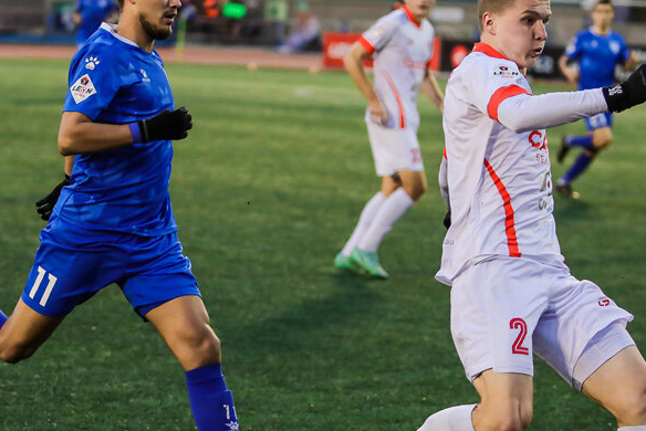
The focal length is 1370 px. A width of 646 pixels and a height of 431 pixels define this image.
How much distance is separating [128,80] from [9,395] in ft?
7.60

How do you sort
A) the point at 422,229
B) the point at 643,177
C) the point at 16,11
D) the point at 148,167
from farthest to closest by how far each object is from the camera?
the point at 16,11 > the point at 643,177 > the point at 422,229 > the point at 148,167

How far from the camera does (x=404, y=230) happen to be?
1288 cm

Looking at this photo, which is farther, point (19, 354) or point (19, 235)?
point (19, 235)

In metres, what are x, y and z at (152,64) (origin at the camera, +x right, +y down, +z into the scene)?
(-0.66, -0.58, 5.24)

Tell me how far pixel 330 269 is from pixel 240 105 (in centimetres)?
1461

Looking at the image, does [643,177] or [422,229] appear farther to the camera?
[643,177]

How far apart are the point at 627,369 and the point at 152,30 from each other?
7.02 ft

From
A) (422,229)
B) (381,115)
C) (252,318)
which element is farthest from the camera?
(422,229)

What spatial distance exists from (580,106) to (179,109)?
1424 mm

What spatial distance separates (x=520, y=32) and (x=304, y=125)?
1714 centimetres

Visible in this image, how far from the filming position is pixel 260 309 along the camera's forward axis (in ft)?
29.5

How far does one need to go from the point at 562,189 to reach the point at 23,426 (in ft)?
33.9

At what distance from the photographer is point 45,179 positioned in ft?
48.4

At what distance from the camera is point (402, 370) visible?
25.0ft

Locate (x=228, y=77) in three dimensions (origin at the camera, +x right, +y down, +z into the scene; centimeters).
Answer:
(-226, -329, 3261)

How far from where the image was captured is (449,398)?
7086 millimetres

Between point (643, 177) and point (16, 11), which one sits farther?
point (16, 11)

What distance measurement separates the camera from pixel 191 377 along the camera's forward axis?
17.0 feet

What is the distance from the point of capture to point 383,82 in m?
10.8

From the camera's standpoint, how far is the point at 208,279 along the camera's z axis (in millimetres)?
9858

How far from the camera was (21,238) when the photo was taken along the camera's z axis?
11238 mm

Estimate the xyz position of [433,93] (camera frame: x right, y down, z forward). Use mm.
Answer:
(857, -953, 10680)
